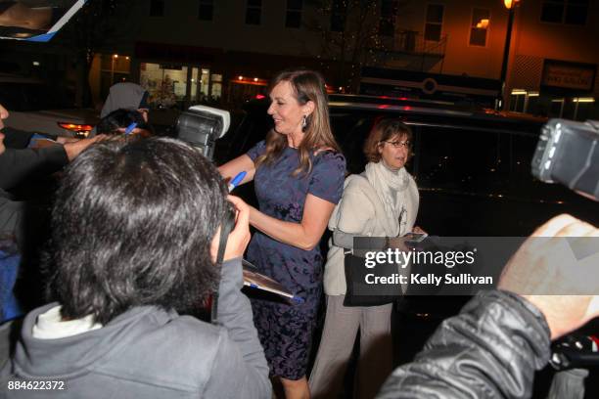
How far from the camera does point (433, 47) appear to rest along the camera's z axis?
77.0ft

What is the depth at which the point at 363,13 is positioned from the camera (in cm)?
2247

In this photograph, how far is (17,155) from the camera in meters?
2.59

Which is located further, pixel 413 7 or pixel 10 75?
pixel 413 7

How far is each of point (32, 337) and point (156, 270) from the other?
28 cm

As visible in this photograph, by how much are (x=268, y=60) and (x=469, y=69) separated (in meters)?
8.97

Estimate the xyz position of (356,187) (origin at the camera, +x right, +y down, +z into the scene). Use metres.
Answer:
(0.32, -0.07, 3.01)

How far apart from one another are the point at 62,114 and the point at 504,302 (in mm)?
8959

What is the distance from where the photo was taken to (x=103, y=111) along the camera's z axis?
4.13m

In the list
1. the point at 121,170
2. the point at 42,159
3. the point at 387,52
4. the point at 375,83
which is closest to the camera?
the point at 121,170

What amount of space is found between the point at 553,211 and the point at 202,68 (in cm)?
2376

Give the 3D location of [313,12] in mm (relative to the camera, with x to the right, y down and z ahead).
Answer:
(641, -8470, 24109)

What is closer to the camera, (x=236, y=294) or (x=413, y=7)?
(x=236, y=294)

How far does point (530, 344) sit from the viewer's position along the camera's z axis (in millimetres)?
911

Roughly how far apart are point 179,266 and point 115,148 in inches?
12.3

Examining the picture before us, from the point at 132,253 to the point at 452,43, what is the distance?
80.2 ft

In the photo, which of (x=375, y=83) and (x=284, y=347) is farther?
(x=375, y=83)

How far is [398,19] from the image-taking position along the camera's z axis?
23.4 m

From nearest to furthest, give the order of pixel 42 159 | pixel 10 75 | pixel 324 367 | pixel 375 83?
pixel 42 159 < pixel 324 367 < pixel 10 75 < pixel 375 83

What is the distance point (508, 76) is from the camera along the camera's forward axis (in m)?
23.2

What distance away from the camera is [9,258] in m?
1.83

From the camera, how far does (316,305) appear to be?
2758mm

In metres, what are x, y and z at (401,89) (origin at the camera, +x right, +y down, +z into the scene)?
(2.43, -2.62, 12.67)
